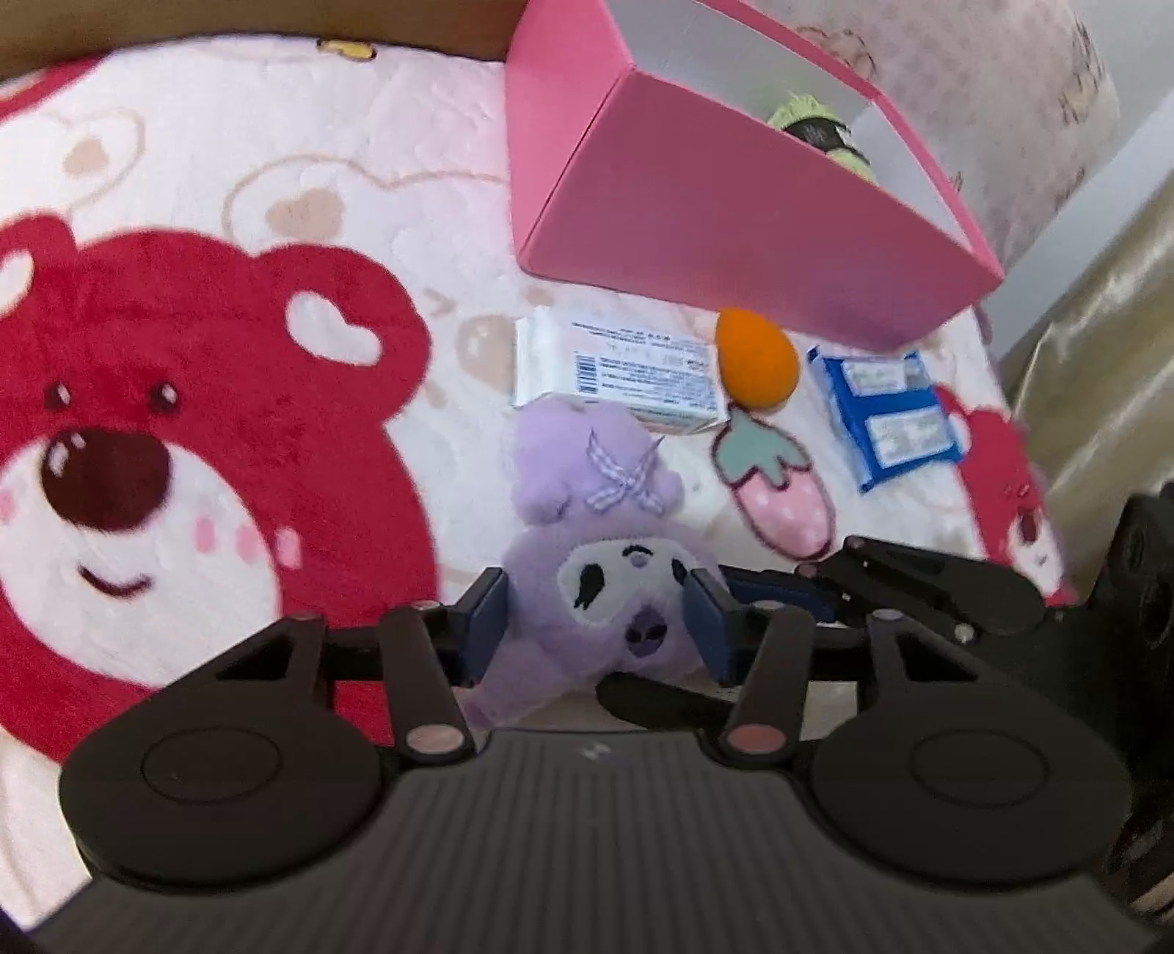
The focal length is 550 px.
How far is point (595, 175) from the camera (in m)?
0.180
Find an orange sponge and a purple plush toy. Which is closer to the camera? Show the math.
Orange sponge: pixel (756, 356), depth: about 23.3 cm
Purple plush toy: pixel (596, 577), depth: about 14.7 cm
Comparison: 14.7 < 23.3
Closer: purple plush toy
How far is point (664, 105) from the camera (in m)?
0.151
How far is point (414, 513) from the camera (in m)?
0.170
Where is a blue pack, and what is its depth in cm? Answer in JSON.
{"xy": [890, 419], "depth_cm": 28.9}
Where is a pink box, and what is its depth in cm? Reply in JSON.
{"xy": [650, 173], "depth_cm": 18.1}
